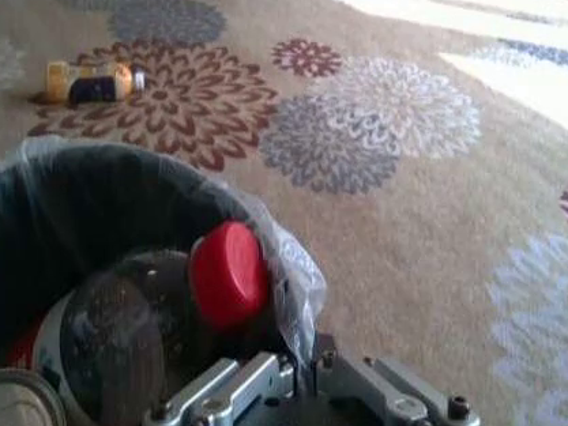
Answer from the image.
Operator: Please tell me the depth of pixel (390, 331) as seen from the camera.
Robot: Close to 668 millimetres.
Operator: Pixel (367, 214) — depth?
Robot: Somewhere near 842 millimetres.
Operator: Less than 500 millimetres between the lens and pixel (489, 127)?
Robot: No
